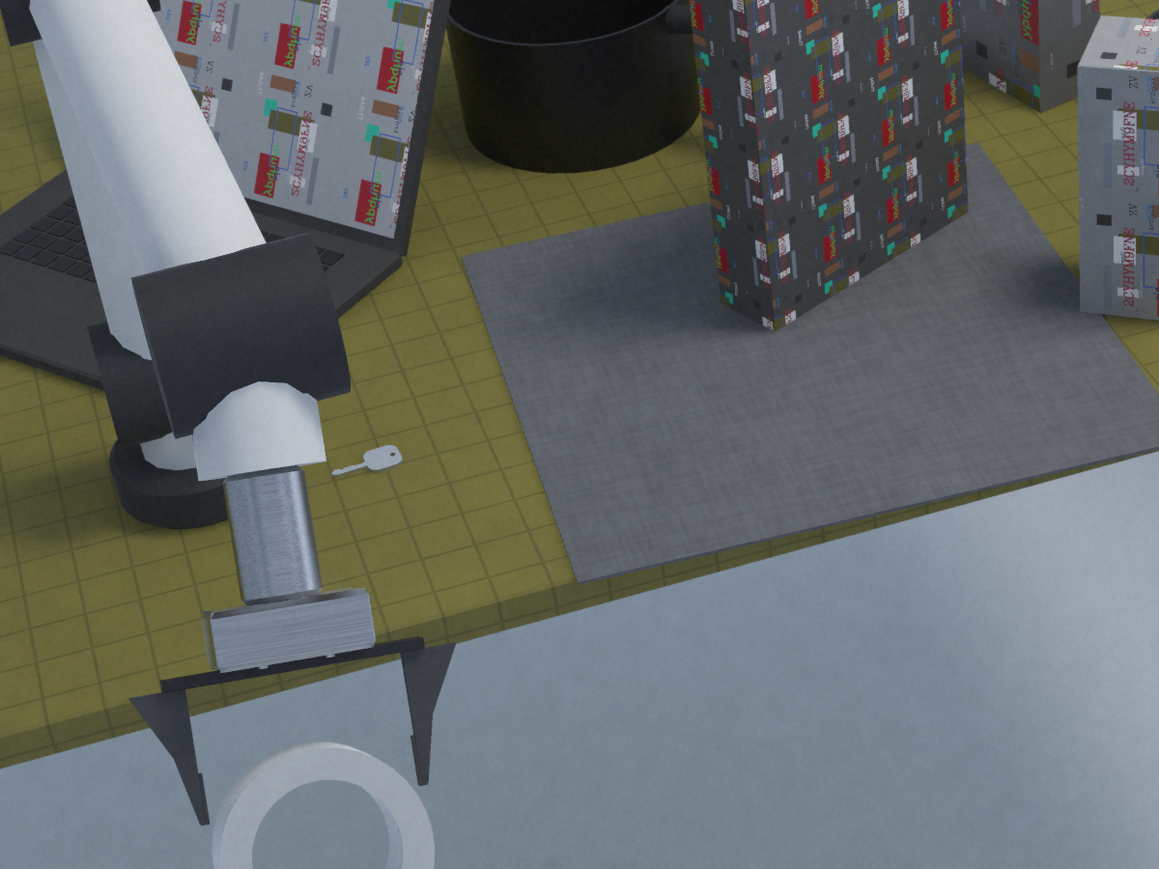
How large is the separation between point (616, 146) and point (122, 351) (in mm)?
516

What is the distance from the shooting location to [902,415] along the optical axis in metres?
1.797

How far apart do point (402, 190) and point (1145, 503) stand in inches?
54.03

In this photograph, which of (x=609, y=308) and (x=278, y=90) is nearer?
(x=609, y=308)

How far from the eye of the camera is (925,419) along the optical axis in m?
1.790

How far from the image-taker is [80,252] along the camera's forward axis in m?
2.076

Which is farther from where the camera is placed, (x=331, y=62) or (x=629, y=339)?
(x=331, y=62)

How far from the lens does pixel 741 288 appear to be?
1.900 m

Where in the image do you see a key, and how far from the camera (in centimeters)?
(375, 462), 182.3 centimeters

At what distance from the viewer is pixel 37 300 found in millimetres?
2028

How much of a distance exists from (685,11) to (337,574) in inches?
22.69

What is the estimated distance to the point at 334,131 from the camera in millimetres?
2046

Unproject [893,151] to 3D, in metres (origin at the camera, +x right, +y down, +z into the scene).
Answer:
(0.223, -0.201, 1.903)

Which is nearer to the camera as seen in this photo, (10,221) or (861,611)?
(10,221)

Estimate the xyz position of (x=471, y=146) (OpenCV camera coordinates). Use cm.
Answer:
(-8.7, -23.2, 216.3)

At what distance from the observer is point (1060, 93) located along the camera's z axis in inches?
82.63

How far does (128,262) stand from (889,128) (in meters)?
0.550

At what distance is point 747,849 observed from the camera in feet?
8.972
